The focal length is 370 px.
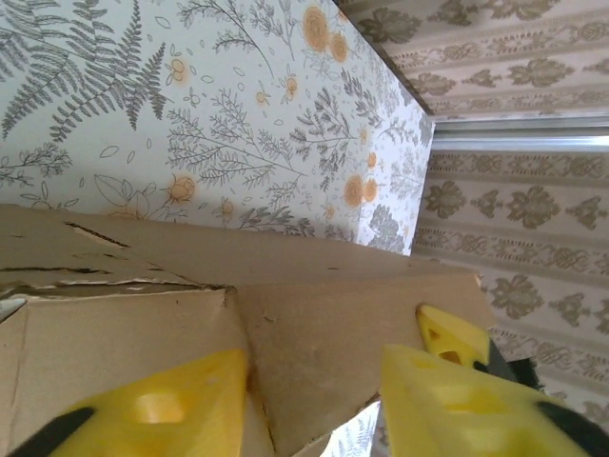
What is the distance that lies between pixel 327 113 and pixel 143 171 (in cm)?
21.4

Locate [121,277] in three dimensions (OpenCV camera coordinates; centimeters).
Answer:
(-5.1, 1.3, 10.0)

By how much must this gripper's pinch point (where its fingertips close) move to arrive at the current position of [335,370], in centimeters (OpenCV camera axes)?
(0.7, 1.1, 2.5)

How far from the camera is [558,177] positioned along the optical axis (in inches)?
22.08

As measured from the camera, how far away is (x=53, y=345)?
7.9cm

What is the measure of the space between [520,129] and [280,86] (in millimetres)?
435

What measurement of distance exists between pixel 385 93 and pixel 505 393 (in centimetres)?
46.8

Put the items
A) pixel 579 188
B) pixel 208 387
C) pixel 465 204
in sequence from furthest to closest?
pixel 465 204, pixel 579 188, pixel 208 387

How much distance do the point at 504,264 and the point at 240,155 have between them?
475 mm

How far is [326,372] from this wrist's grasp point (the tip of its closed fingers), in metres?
0.03

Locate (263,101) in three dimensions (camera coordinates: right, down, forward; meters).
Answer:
(-0.038, -0.109, 0.317)

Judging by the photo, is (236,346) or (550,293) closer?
(236,346)

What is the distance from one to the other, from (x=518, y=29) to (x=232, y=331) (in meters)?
0.44

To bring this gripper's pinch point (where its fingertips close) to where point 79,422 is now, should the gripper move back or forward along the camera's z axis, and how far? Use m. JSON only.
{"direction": "back", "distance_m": 0.033}

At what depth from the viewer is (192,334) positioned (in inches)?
3.97

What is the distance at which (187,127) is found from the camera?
26.4 cm

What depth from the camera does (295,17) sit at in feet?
1.09

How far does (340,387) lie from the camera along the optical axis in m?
0.12

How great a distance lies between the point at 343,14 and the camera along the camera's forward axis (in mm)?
388

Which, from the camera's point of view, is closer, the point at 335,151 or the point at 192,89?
the point at 192,89

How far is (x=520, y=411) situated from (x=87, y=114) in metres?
0.24

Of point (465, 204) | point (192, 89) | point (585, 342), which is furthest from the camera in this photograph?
point (465, 204)

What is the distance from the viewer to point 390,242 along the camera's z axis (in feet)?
1.81

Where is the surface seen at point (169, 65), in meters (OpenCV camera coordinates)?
(-0.093, -0.110, 0.247)

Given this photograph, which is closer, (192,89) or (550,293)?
(192,89)

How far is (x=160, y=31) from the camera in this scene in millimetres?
239

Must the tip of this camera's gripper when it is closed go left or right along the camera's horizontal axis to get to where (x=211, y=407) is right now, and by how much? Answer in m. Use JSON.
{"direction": "left", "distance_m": 0.019}
